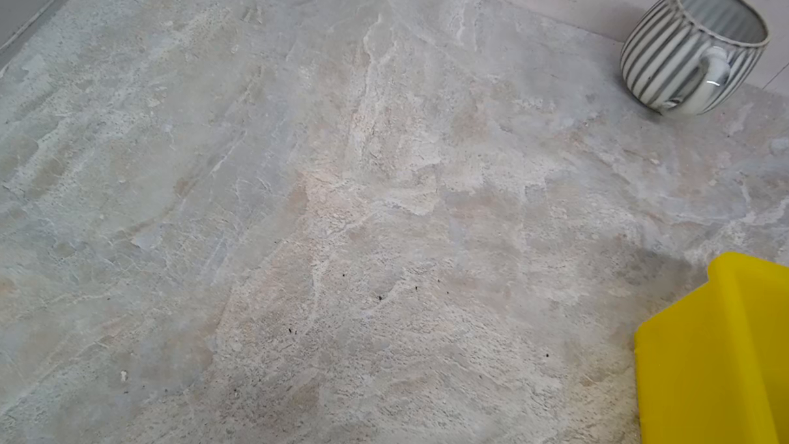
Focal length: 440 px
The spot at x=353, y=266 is 0 cm above the work surface.
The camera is 23 cm above the work surface.
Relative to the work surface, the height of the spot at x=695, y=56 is 6 cm.
